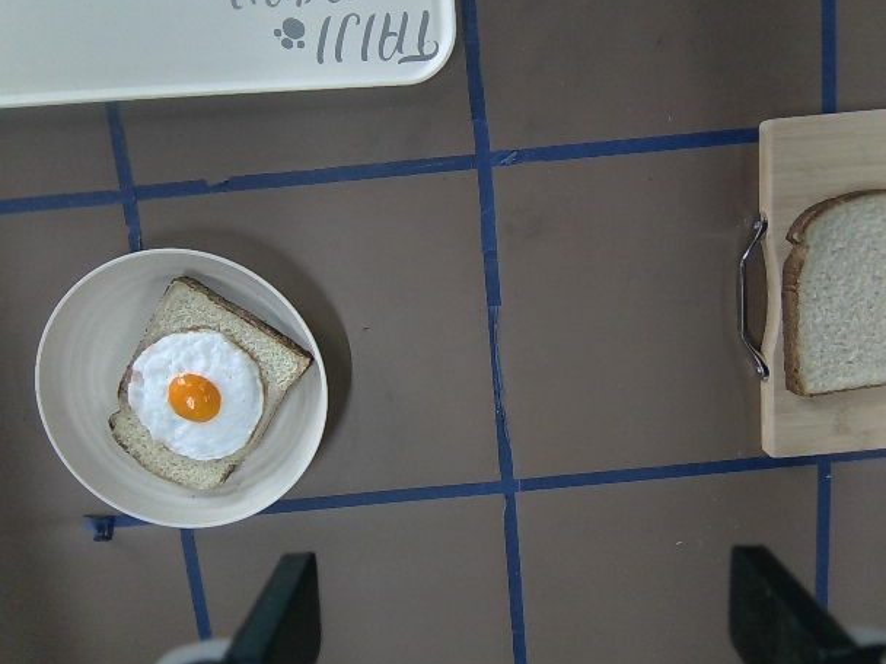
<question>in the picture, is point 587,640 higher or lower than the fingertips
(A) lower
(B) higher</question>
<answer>(A) lower</answer>
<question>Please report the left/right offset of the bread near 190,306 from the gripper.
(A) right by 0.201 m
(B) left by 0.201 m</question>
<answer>(B) left by 0.201 m</answer>
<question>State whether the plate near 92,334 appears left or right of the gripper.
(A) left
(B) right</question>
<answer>(A) left</answer>
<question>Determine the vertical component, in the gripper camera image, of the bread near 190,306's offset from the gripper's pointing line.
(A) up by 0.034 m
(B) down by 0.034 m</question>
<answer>(A) up by 0.034 m</answer>
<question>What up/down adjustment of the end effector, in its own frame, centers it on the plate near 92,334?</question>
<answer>Up by 0.013 m</answer>
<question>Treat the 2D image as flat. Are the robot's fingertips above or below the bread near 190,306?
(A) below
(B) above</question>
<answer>(A) below</answer>
